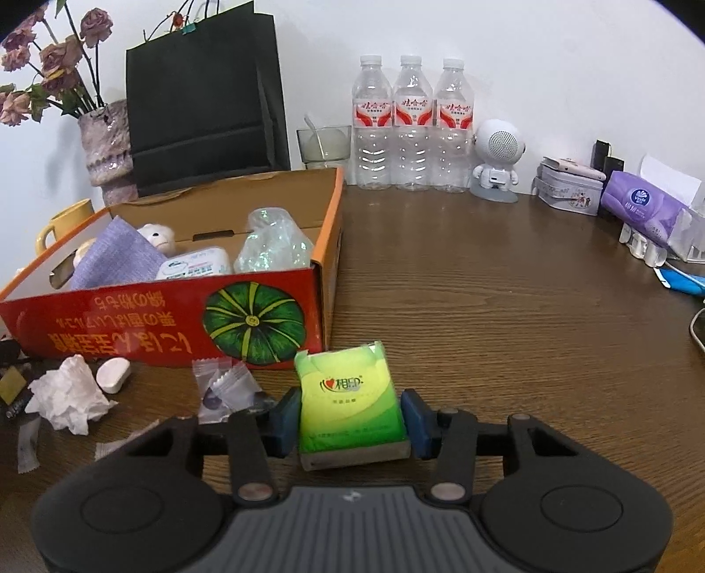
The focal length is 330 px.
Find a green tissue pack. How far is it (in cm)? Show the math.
Position in the image: (348, 397)
Endpoints: (341, 350), (356, 465)
Size in the image = √((356 - 341)² + (465 - 350)²) = 116 px
True size ≈ 4.8 cm
Distance = focal length · true size / size in the image = 330 · 4.8 / 116 = 13.7 cm
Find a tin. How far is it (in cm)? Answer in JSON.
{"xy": [571, 190], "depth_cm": 42.2}
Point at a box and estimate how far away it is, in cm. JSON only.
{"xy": [176, 322], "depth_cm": 17.2}
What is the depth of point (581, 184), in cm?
41.3
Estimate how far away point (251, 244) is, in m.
0.229
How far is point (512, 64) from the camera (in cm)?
37.5
